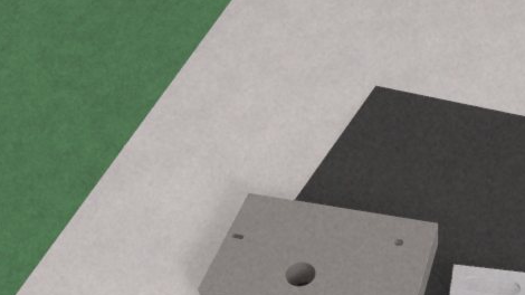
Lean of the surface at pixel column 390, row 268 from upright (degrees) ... 90
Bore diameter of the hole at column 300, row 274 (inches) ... 1.0
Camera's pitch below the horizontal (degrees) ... 41
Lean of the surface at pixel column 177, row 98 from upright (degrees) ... 90
